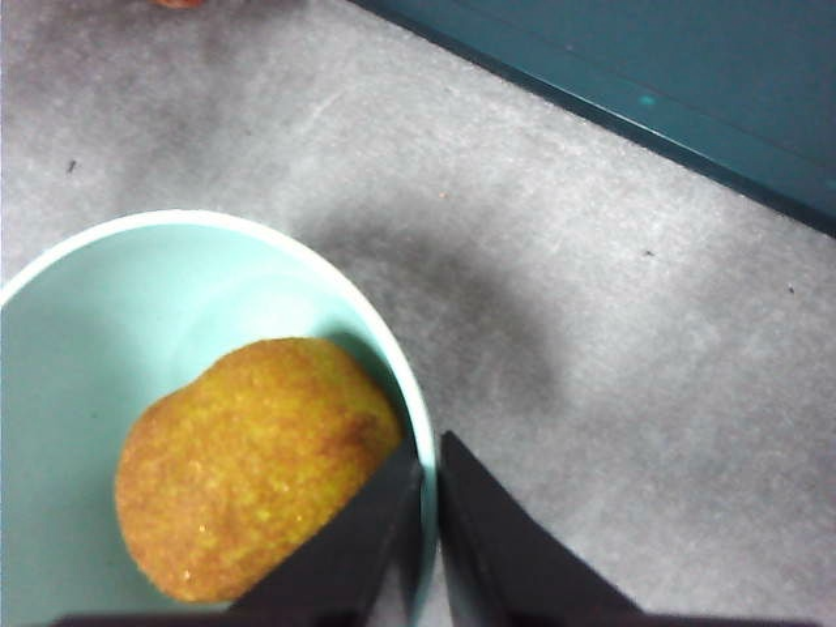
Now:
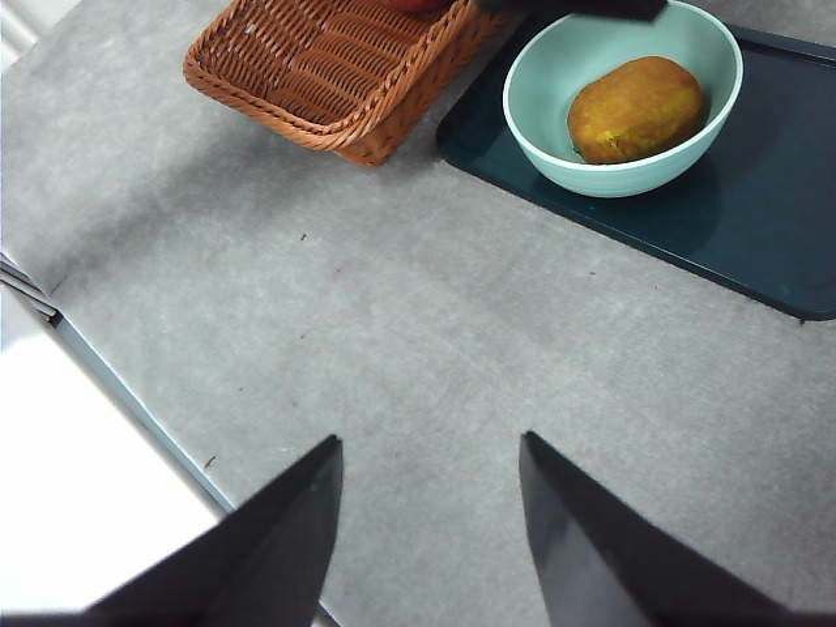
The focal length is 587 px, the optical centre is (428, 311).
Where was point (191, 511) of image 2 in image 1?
out of view
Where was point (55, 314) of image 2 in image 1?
out of view
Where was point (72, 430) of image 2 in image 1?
out of view
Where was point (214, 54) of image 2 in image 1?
out of view
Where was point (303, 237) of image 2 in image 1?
[72, 168]
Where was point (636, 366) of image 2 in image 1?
[752, 476]
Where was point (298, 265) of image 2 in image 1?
[67, 231]
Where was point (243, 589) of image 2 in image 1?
on the gripper
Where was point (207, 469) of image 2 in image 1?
out of view
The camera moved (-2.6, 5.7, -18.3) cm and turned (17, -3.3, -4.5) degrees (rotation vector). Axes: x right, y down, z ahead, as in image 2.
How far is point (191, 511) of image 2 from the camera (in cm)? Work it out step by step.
In image 1: out of view, so can't triangulate
Estimated depth ≈ 33.8 cm
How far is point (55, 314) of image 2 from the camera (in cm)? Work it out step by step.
In image 1: out of view, so can't triangulate
Estimated depth ≈ 45.1 cm
